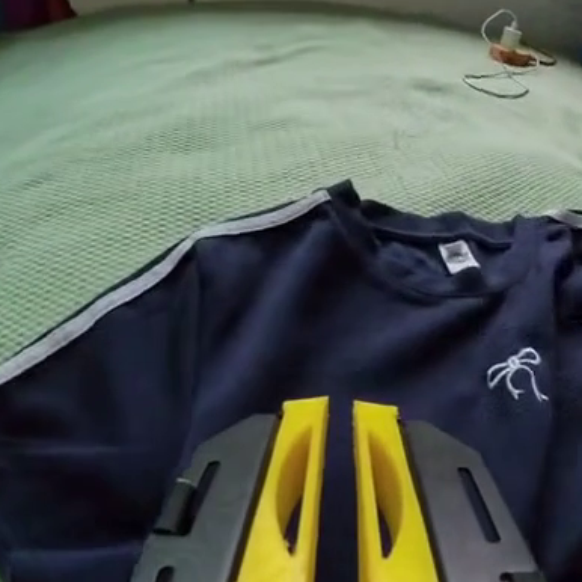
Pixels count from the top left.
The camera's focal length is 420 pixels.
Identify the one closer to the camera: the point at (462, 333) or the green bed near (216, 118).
Measured from the camera, the closer of the point at (462, 333) and the green bed near (216, 118) is the point at (462, 333).

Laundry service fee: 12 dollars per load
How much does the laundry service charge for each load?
The laundry service charges 12 dollars per load.

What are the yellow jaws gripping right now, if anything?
The jaws are open and not gripping anything.

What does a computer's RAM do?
RAM temporarily holds the data and programs a computer is currently using.

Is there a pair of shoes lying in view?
No, no shoes are visible.

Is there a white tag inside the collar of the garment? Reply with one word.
Yes

